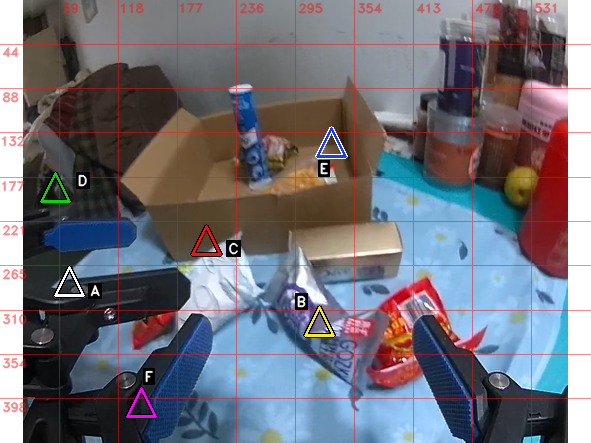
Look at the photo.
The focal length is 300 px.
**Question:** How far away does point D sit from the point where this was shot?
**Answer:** 1244 millimeters

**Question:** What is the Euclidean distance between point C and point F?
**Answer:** 258 millimeters

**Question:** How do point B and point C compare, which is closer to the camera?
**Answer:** Point B

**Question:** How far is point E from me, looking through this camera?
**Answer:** 491 millimeters

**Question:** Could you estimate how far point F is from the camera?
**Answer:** 62 millimeters

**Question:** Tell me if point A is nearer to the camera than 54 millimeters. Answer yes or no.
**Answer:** No

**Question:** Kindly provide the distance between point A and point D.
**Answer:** 1694 millimeters

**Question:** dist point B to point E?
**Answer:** 349 millimeters

